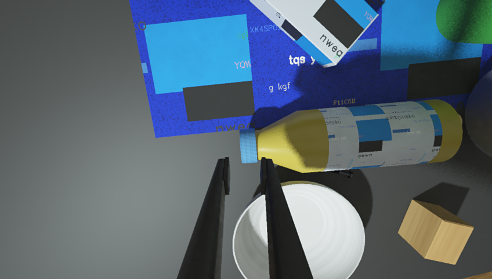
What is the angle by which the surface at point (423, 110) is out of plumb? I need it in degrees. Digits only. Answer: 37
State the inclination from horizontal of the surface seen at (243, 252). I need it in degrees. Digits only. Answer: 56
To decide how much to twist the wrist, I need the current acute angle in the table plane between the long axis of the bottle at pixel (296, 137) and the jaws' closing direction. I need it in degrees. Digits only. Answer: 5
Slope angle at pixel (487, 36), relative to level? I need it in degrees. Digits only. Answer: 81
